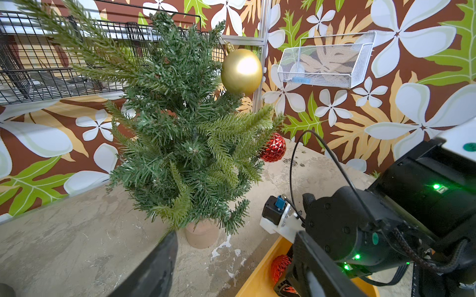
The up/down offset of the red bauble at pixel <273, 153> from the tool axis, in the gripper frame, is 5.7 cm down.
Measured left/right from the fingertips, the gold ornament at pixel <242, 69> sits 0.7 cm to the right.
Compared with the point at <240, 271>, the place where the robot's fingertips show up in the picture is higher.
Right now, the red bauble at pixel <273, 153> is 22.0 cm from the gripper tips.
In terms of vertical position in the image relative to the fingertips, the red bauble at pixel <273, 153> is further up.
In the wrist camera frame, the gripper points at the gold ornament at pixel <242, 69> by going up.
